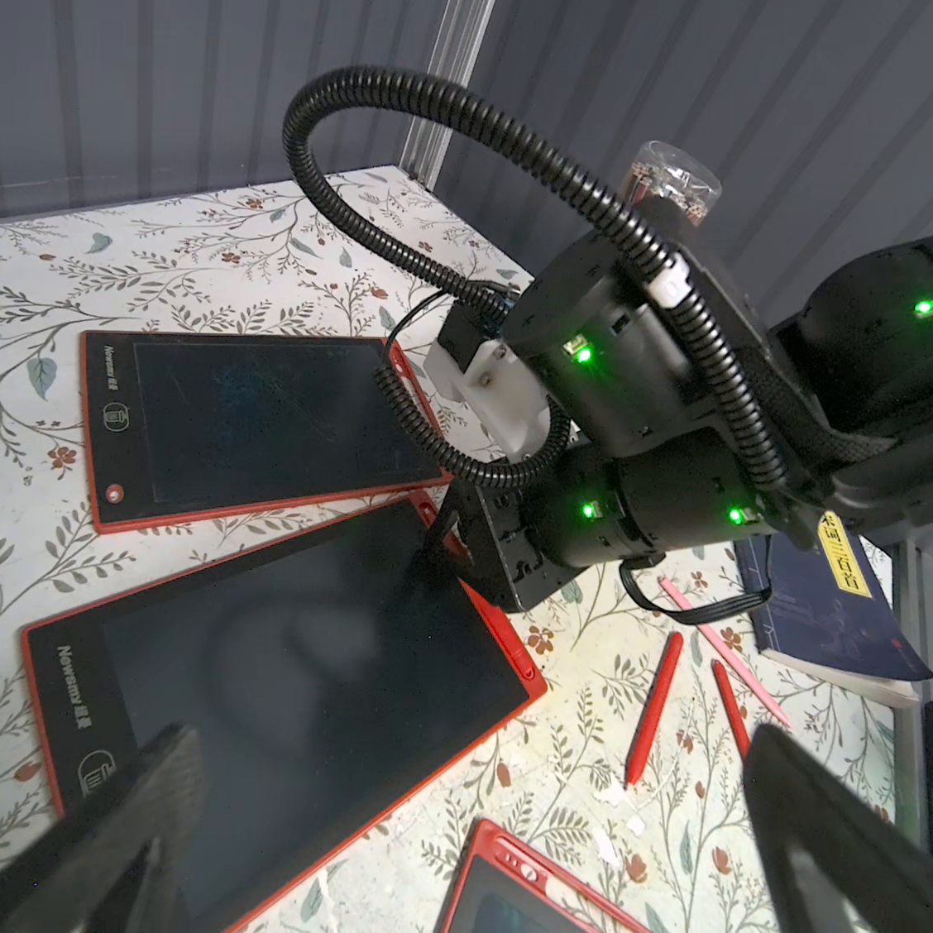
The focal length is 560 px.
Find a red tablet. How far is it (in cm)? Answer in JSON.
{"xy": [339, 669], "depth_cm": 28.6}
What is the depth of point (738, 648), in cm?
40.6
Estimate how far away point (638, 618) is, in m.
0.39
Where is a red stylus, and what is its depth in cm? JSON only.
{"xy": [631, 772], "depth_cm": 31.2}
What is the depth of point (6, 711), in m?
0.23
